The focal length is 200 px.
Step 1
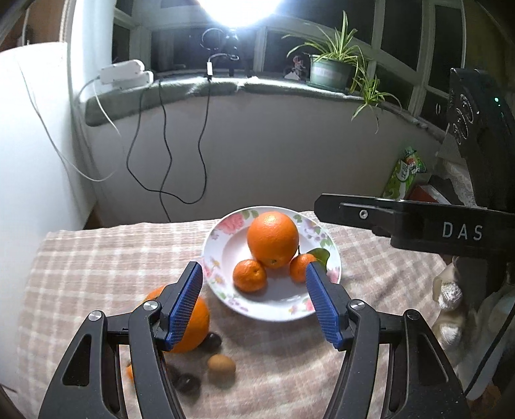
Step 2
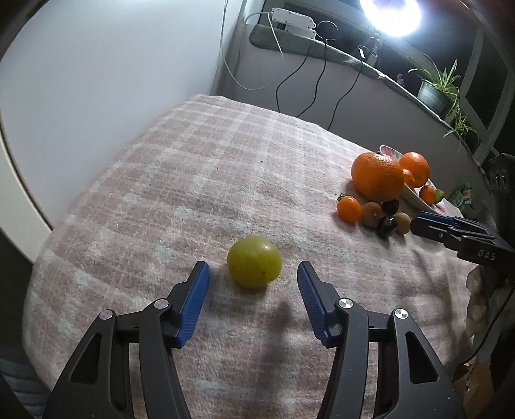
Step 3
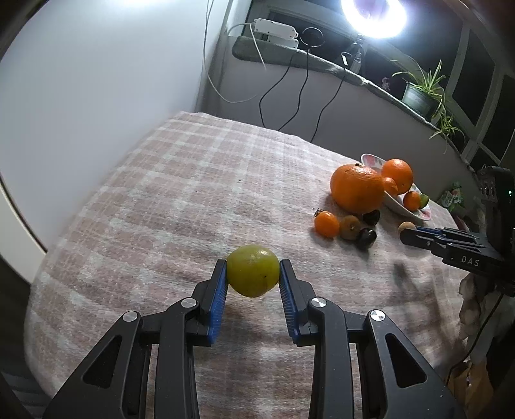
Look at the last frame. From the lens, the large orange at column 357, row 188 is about 0.208 m away.
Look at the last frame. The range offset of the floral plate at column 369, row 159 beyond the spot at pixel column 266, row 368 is 0.238 m.
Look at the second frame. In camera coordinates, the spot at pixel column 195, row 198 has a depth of 0.162 m.
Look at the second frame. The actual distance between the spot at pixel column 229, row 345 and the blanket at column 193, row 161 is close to 0.170 m.
